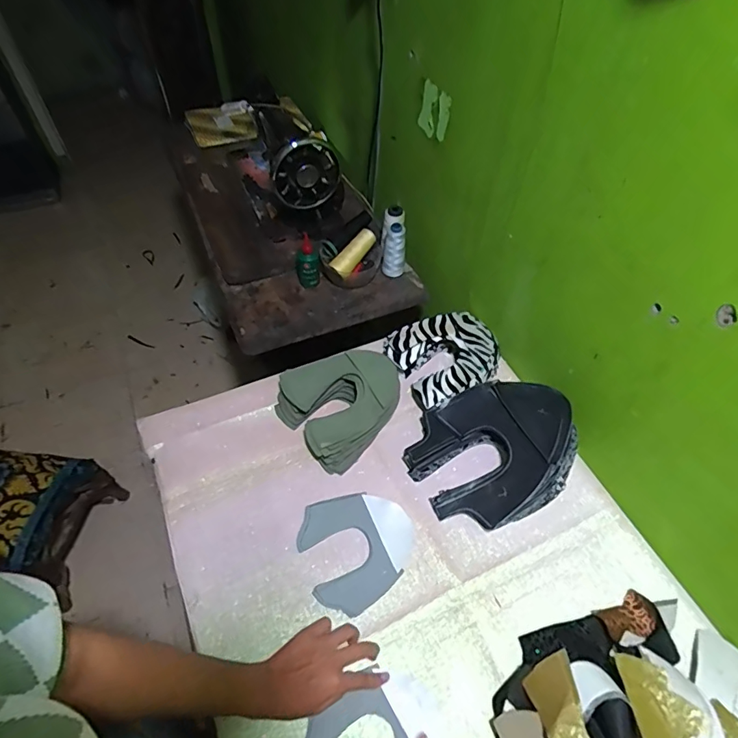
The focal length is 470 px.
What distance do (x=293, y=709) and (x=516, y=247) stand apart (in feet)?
2.215

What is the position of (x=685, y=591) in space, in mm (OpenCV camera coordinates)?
(421, 296, 630)

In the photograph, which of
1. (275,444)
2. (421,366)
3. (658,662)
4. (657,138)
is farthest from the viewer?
(421,366)

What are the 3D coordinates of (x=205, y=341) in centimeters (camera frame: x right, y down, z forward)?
(-64.9, -11.0, 188.6)

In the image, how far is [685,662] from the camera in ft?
1.888

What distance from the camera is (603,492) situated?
706 millimetres

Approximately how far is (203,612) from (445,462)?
39.1 cm

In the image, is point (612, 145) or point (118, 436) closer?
point (612, 145)

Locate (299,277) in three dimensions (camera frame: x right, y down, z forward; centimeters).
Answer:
(-13.8, -18.2, 94.4)

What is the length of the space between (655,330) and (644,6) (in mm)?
327

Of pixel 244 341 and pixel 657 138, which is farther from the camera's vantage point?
pixel 244 341

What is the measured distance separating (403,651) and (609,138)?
2.131ft

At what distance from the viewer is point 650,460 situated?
2.066 feet

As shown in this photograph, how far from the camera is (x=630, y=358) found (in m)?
0.602

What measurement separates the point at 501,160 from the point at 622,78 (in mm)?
244

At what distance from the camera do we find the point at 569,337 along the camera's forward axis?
696 millimetres

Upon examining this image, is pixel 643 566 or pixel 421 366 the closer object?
pixel 643 566

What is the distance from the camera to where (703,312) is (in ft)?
1.617

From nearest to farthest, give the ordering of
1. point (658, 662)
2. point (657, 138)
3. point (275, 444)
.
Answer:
1. point (657, 138)
2. point (658, 662)
3. point (275, 444)

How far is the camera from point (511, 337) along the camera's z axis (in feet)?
2.713

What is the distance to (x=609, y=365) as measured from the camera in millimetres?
639

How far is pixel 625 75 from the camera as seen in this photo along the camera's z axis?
1.611 feet

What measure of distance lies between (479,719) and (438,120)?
2.933 feet
